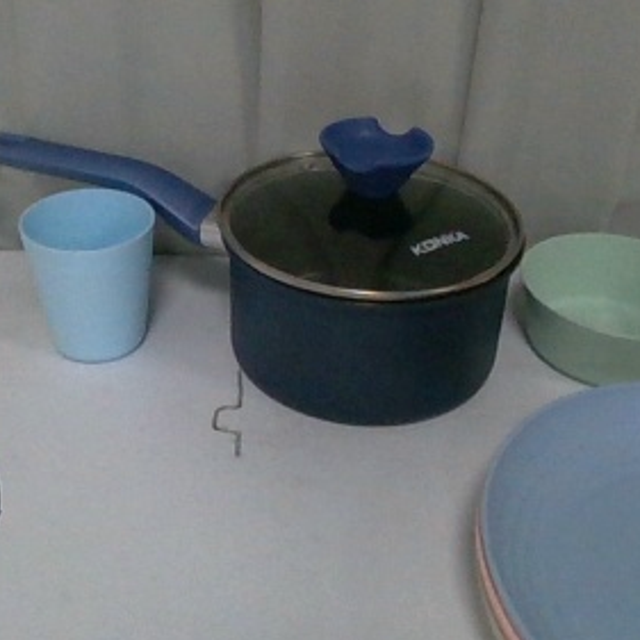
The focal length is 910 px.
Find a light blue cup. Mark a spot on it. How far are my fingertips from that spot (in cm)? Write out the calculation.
Where the fingertips would meet: at (346, 457), depth ≈ 10.2 cm
Light blue cup: at (71, 269), depth ≈ 49.8 cm
Forward = object depth - fingertip depth = 49.8 - 10.2 = 39.6 cm
Right of the fingertips ≈ -11.5 cm
Down from the fingertips ≈ -1.9 cm
Distance = √(forward² + right² + down²) = √(39.6² + (-11.5)² + (-1.9)²) = 41.3 cm
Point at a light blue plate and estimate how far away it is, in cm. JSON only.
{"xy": [609, 524], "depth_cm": 42.6}
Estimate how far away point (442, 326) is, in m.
0.465
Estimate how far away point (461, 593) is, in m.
0.401
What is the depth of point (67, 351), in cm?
54.4
